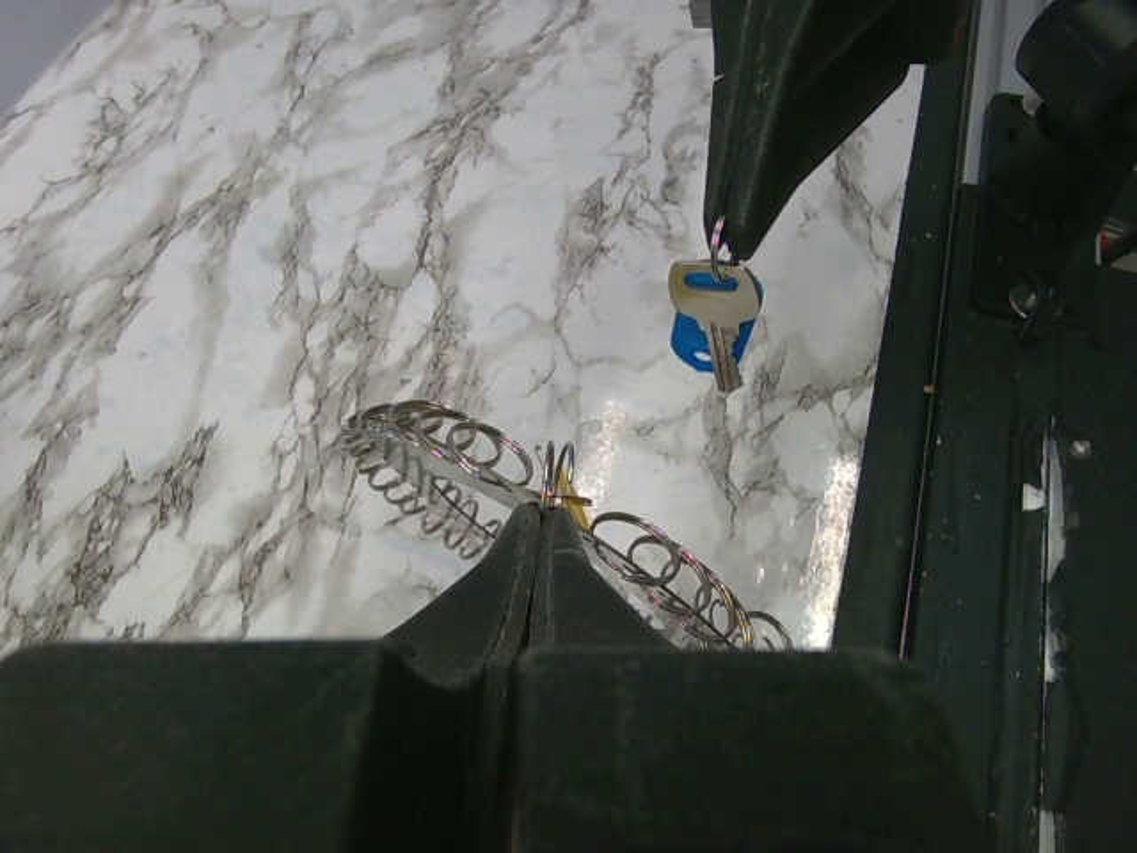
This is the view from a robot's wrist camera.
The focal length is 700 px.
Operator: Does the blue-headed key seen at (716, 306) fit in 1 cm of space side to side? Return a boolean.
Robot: false
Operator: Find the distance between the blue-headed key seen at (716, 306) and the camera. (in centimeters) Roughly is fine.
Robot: 19 cm
